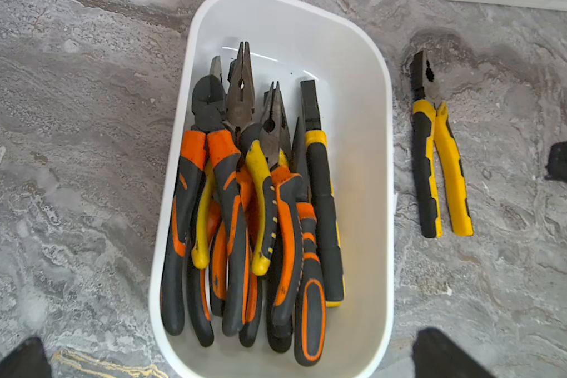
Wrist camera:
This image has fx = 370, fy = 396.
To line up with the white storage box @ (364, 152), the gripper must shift right.
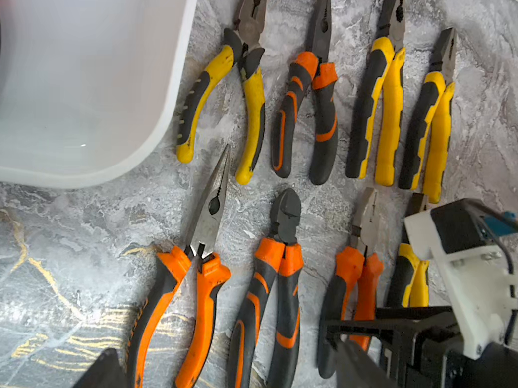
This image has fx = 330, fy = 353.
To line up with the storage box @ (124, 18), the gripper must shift left.
